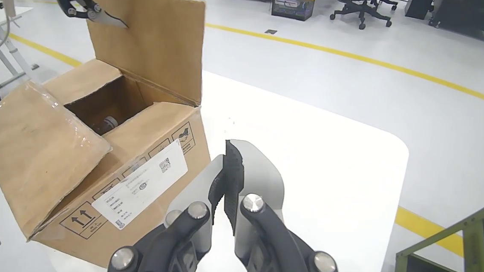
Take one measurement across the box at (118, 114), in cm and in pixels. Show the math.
True span ≈ 28.3 cm
Edges: (19, 226), (204, 19)
Span in the image = √((204 − 19)² + (226 − 19)²) = 278 px
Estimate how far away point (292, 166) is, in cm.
40.2
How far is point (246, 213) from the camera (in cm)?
8.4
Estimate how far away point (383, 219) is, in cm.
32.2
